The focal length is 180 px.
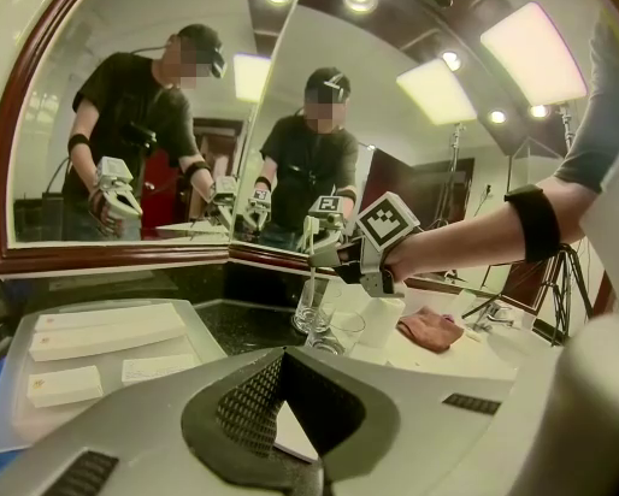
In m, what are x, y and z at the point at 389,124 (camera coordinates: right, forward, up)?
(0.812, 1.556, 1.200)

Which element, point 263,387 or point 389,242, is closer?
point 263,387

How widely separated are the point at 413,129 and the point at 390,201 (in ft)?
6.29

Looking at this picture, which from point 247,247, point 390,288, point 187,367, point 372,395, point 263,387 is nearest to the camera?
point 372,395

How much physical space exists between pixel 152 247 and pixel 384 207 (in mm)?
355

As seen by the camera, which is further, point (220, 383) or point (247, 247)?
point (247, 247)

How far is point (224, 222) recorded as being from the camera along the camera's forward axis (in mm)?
322

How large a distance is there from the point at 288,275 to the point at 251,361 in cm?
31.1

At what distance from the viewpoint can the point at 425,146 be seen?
5.584 feet

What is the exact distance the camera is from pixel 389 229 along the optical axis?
0.850 ft

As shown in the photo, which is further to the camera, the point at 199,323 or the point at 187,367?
the point at 199,323

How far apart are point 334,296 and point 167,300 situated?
0.36m

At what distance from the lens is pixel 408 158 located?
5.974ft

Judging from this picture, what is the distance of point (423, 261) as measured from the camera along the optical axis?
25.4 cm

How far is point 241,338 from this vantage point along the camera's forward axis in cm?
27.0

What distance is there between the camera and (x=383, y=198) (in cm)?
26.5

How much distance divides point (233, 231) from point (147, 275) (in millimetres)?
179

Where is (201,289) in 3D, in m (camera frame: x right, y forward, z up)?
(-0.207, 0.307, -0.081)

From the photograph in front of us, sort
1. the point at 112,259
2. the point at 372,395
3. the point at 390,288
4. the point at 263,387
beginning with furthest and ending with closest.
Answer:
the point at 390,288 > the point at 112,259 > the point at 263,387 > the point at 372,395

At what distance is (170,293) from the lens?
0.25 metres

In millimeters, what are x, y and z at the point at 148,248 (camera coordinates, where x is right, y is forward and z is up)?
(-237, 207, 1)

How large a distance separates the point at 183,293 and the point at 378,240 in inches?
13.47

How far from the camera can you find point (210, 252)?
0.30 metres
